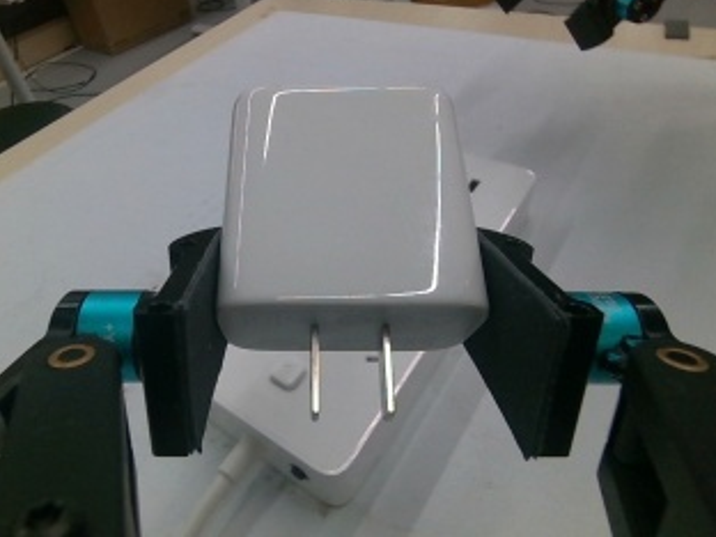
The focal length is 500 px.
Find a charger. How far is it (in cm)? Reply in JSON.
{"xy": [352, 269], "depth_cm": 8.7}
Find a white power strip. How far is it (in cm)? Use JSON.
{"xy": [327, 450], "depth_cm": 18.6}
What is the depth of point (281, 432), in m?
0.193
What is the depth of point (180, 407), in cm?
7.9
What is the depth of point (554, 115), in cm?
38.5
